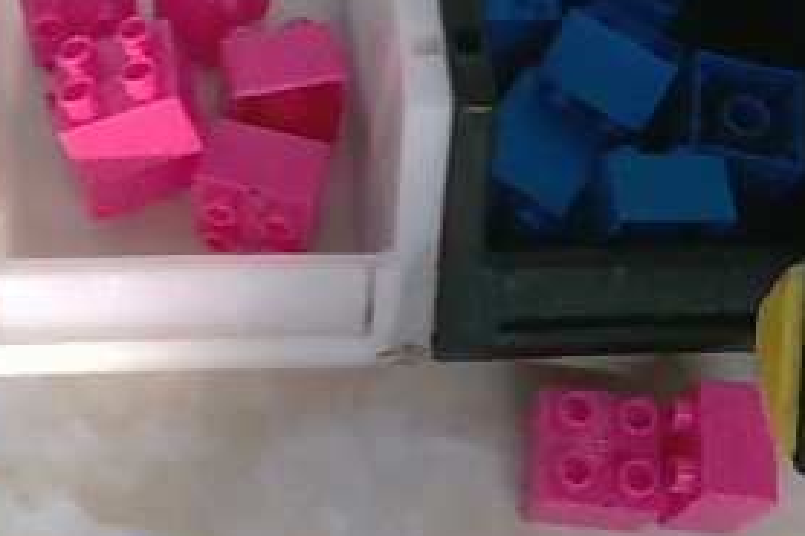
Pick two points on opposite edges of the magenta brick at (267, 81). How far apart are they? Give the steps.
True span ≈ 3.3 cm
Edges: (224, 81), (348, 81)
Apparent span = 348 - 224 = 124 px
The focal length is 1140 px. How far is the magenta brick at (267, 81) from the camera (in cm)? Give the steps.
Distance from the camera = focal length · true span / apparent span = 1140 · 3.3 / 124 = 30.3 cm
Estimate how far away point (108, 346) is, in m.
0.269
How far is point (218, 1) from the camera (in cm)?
31.7
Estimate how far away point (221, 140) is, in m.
0.296
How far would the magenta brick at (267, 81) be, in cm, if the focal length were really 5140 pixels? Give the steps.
Distance from the camera = focal length · true span / apparent span = 5140 · 3.3 / 124 = 136.8 cm
